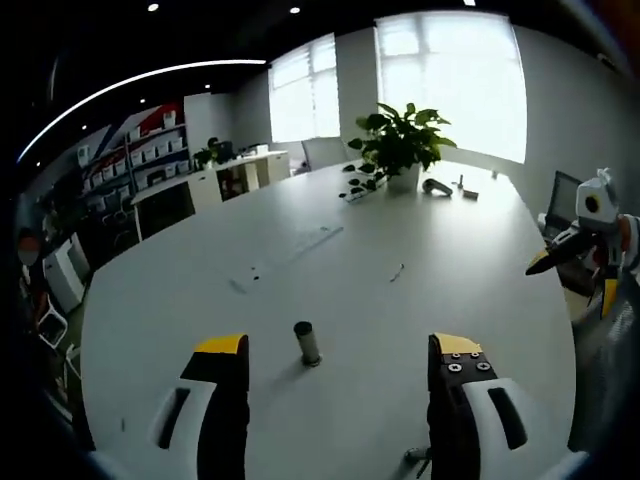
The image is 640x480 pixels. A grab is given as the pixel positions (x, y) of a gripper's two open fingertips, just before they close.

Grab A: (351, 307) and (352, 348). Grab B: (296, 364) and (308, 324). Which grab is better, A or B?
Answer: B

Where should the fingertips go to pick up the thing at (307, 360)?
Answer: [[289, 348], [325, 340]]

